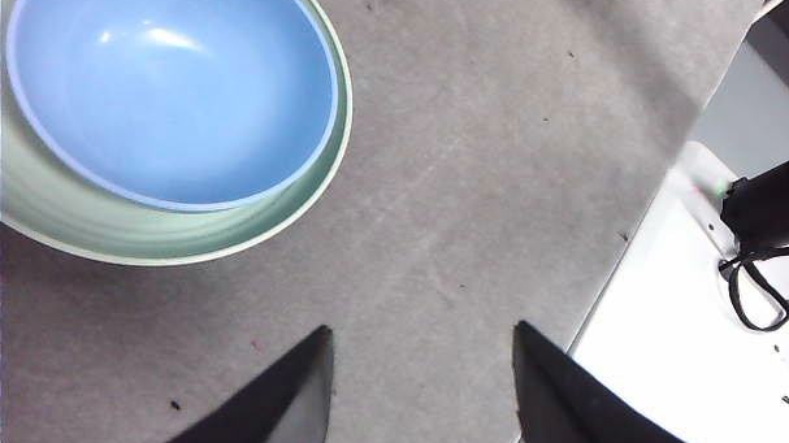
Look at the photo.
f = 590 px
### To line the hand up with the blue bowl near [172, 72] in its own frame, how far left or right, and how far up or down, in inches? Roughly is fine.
Left: 5 inches, up: 1 inch.

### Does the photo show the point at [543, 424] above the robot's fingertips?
No.

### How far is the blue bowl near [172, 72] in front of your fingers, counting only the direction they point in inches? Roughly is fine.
About 8 inches.

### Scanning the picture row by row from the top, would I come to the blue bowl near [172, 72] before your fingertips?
Yes.

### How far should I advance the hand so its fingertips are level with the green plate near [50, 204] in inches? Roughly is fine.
About 5 inches.

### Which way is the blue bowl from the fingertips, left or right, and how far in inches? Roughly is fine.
Left: 5 inches.

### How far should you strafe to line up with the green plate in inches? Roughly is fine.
Left: 6 inches.

